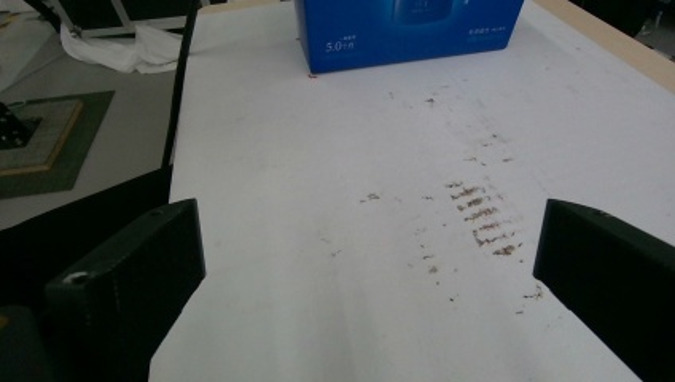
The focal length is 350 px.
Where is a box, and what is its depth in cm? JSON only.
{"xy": [358, 34], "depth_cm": 37.2}
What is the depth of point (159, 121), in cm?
139.9
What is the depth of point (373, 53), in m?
0.392
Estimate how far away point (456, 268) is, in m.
0.236
